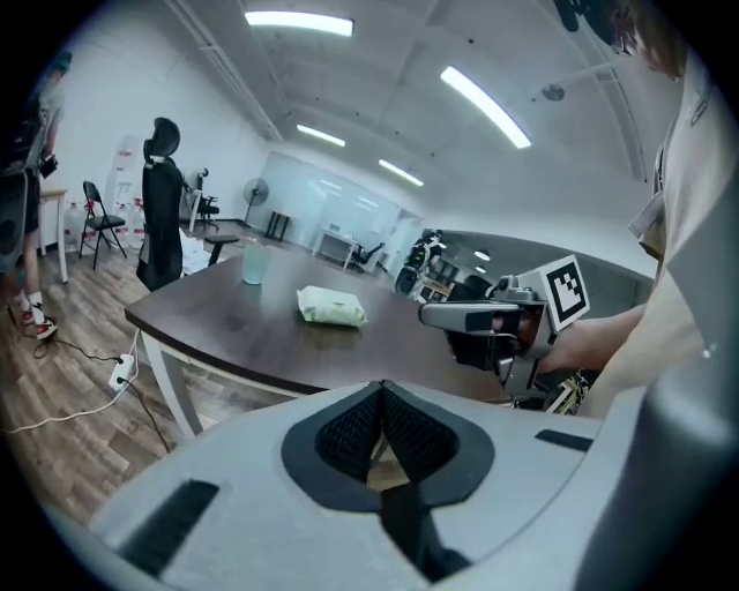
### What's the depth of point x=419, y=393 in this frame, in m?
Roughly 0.09 metres.

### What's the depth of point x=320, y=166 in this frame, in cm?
It's about 418 centimetres away.

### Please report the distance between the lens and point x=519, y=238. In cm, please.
It's about 227 centimetres away.

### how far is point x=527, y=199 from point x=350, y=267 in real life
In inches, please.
My estimate is 169 inches.

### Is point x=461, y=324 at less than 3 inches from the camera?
no

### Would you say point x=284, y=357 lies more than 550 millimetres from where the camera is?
no

